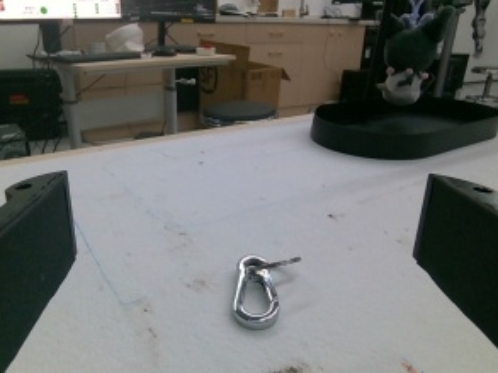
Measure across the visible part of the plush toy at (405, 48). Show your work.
True span ≈ 6.2 cm
Edge pixels: (388, 41), (432, 59)
Apparent span = √((432 − 388)² + (59 − 41)²) = 48 px
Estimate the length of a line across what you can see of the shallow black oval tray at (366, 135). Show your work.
True span ≈ 24.4 cm
Edge pixels: (311, 133), (496, 126)
Apparent span = √((496 − 311)² + (133 − 126)²) = 185 px
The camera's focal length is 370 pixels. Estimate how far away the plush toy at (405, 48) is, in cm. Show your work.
Distance from the camera = focal length × true span / apparent span = 370 × 6.2 / 48 = 47.8 cm
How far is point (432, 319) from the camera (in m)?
0.185
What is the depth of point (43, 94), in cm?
247.9
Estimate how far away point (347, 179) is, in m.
0.353
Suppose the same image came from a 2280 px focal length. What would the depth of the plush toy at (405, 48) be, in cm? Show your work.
Distance from the camera = focal length × true span / apparent span = 2280 × 6.2 / 48 = 294.5 cm
